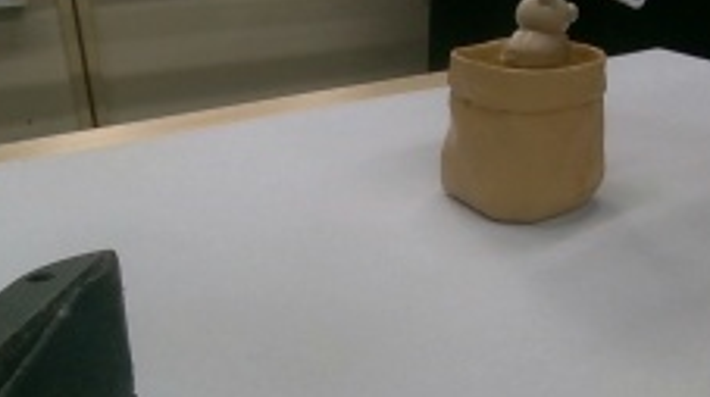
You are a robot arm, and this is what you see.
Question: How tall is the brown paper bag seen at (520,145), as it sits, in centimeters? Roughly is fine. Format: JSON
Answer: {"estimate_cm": 7}

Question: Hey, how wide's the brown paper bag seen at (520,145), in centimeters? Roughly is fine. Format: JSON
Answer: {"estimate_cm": 7}

